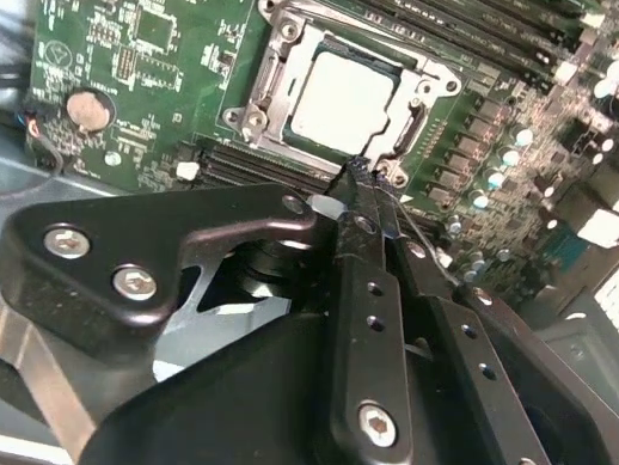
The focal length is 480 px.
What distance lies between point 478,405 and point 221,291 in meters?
0.06

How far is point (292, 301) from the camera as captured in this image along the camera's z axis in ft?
0.38

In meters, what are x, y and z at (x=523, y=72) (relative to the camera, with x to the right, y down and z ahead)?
(0.102, -0.076, 0.217)

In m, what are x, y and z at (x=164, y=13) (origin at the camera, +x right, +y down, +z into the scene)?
(-0.065, -0.099, 0.212)

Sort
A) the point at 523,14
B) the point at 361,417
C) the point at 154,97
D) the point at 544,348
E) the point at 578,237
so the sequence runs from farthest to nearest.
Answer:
the point at 578,237, the point at 154,97, the point at 523,14, the point at 544,348, the point at 361,417

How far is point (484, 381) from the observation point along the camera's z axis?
0.258ft

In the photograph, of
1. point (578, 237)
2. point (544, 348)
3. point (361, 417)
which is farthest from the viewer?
point (578, 237)

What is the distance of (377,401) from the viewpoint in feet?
0.21

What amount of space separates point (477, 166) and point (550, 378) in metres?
0.17

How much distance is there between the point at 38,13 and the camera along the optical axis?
0.21 metres

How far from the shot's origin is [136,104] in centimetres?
23.6

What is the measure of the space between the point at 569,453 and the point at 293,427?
5.6cm

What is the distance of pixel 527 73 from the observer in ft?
0.71

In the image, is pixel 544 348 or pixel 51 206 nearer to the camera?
pixel 51 206

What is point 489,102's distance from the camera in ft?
0.73

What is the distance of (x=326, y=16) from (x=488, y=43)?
0.248 ft

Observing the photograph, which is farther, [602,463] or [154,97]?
[154,97]

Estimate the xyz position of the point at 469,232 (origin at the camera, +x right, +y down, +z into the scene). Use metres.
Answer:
(0.093, 0.000, 0.273)

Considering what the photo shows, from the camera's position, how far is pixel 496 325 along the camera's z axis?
10.5cm

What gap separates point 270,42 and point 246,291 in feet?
0.47

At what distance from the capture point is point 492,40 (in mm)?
212

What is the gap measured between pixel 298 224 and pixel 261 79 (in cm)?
13.7
